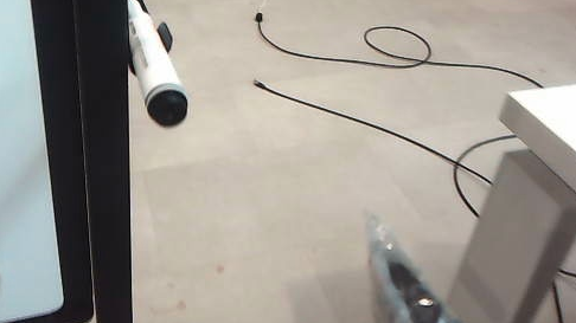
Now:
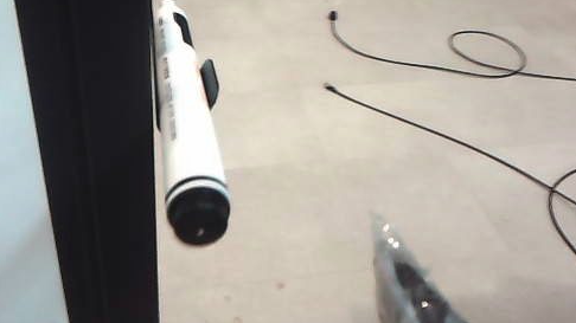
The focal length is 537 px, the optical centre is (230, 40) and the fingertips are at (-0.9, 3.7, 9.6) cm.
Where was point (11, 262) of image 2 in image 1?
[11, 192]
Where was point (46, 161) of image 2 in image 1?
[46, 96]
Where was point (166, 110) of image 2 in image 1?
[137, 53]
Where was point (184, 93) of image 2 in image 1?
[149, 41]
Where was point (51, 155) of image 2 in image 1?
[50, 90]
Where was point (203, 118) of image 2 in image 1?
[164, 56]
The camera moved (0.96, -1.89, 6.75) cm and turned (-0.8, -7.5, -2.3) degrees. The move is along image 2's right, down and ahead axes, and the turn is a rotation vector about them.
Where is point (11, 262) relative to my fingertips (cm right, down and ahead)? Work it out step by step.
Match in image 1: (11, 192)
Lens distortion: small
Corrected for the turn = (11, 192) rotated by (0.8, 7.5, 2.3) degrees = (84, 170)
Parallax in y = 170 − 262 = -92 px
Pixels from centre = 170 − 40 = 130 px
Depth = (focal length × move down − pixels from centre × move ahead) ÷ parallax = (537 × (-1.89) − 130 × 6.75) ÷ (-92) = (-1014.93 − 877.5) ÷ (-92) = -1892.43 ÷ (-92) = 20.6 cm
Right of the camera = (x − centre x) × depth ÷ focal length = (11 − 230) × 20.6 ÷ 537 = -8.4 cm
Down from the camera = (y − centre y) × depth ÷ focal length = (262 − 40) × 20.6 ÷ 537 = 8.5 cm
Offset = (right, down, depth) − fingertips = (-8.4, 8.5, 20.6) − (-0.9, 3.7, 9.6) = (-7.5, 4.8, 11.0) cm
Would closing now pinch that exact spot? no
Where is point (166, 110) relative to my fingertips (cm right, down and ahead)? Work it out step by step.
Match in image 1: (137, 53)
Lens distortion: small
Corrected for the turn = (137, 53) rotated by (0.8, 7.5, 2.3) degrees = (208, 43)
Parallax in y = 43 − 110 = -67 px
Pixels from centre = 43 − 40 = 3 px
Depth = (focal length × move down − pixels from centre × move ahead) ÷ parallax = (537 × (-1.89) − 3 × 6.75) ÷ (-67) = (-1014.93 − 20.25) ÷ (-67) = -1035.18 ÷ (-67) = 15.5 cm
Right of the camera = (x − centre x) × depth ÷ focal length = (166 − 230) × 15.5 ÷ 537 = -1.8 cm
Down from the camera = (y − centre y) × depth ÷ focal length = (110 − 40) × 15.5 ÷ 537 = 2.0 cm
Offset = (right, down, depth) − fingertips = (-1.8, 2.0, 15.5) − (-0.9, 3.7, 9.6) = (-0.9, -1.7, 5.9) cm
Would closing now pinch that exact spot? no
